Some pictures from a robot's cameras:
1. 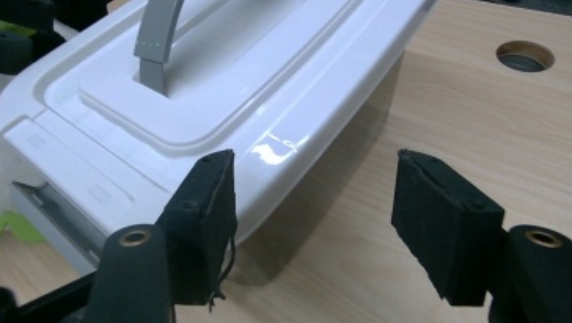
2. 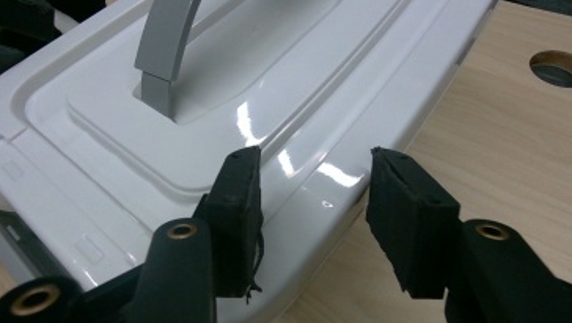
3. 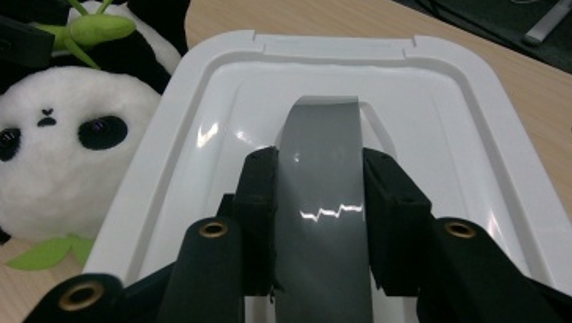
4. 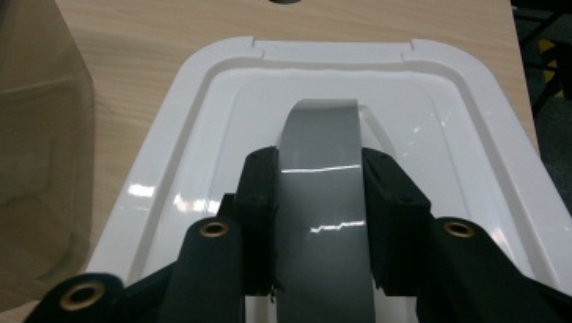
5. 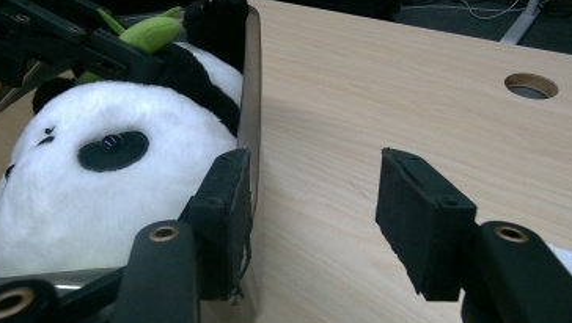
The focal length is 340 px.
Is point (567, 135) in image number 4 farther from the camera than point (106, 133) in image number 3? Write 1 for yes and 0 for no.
1
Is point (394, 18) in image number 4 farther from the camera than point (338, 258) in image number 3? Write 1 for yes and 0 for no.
1
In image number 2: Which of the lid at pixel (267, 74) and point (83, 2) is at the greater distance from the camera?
point (83, 2)
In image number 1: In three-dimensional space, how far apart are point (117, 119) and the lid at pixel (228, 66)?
0.058 m
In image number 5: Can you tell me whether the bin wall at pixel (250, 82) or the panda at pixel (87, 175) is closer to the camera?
the panda
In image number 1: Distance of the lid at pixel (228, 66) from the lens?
0.169 m
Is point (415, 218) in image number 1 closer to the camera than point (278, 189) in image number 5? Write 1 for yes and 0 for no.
1
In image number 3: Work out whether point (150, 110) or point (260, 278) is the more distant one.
point (150, 110)
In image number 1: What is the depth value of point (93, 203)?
0.132 m
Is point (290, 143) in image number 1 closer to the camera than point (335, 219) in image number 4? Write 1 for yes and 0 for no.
0
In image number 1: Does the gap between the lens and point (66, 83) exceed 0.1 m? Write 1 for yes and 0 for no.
1
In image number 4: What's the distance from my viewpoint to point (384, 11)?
0.370 m
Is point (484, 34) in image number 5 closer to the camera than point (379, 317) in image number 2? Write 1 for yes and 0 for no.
0
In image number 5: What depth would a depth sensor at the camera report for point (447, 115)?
0.345 m
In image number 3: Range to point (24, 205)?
0.190 m
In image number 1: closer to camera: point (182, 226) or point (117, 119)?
point (182, 226)
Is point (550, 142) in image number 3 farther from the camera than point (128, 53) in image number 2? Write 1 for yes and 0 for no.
1
